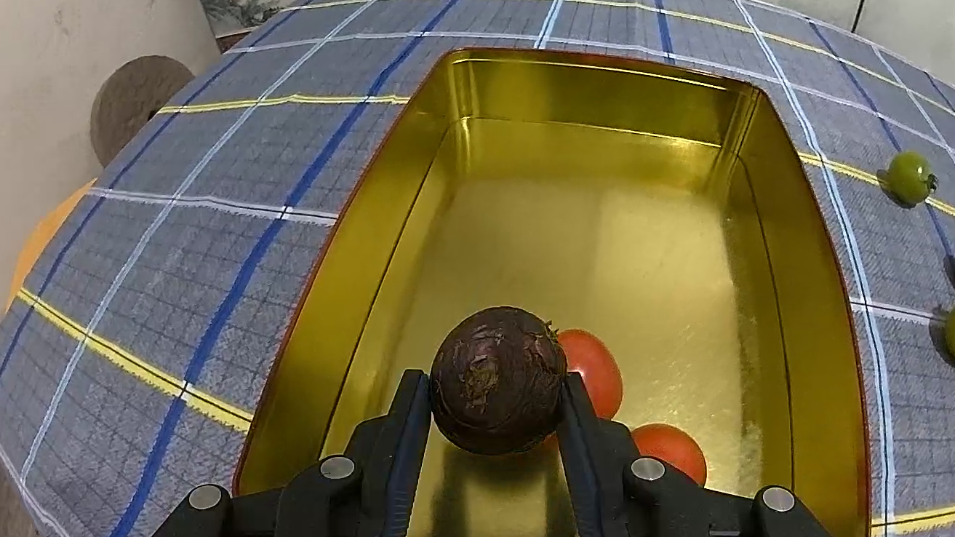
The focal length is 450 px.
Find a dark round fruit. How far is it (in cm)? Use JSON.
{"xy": [497, 370], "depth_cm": 10.7}
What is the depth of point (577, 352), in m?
0.136
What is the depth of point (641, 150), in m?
0.234
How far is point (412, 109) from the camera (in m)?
0.191
